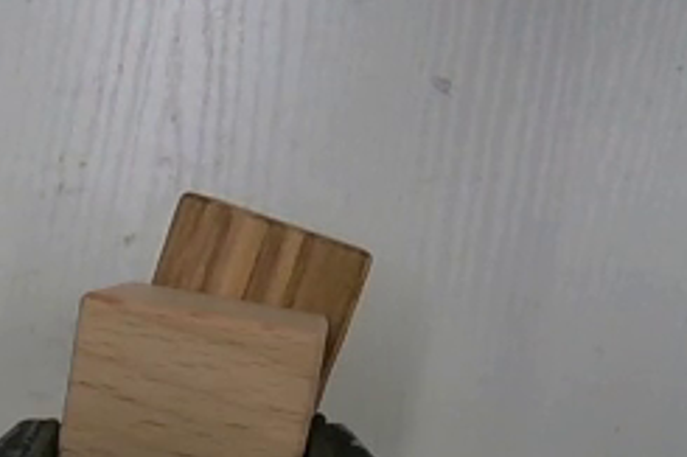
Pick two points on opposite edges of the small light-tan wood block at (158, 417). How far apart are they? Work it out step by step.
Physical size ≈ 3.0 cm
Endpoints: (66, 401), (303, 444)
Apparent size = √((303 − 66)² + (444 − 401)²) = 241 px
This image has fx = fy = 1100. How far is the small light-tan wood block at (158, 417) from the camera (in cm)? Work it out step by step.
Depth = focal length × physical size ÷ apparent size = 1100 × 3.0 ÷ 241 = 13.7 cm
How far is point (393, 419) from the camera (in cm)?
26.4
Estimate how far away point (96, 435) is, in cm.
13.5
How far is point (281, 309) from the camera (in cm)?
14.7
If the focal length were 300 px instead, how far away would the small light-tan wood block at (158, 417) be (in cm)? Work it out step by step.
Depth = focal length × physical size ÷ apparent size = 300 × 3.0 ÷ 241 = 3.7 cm
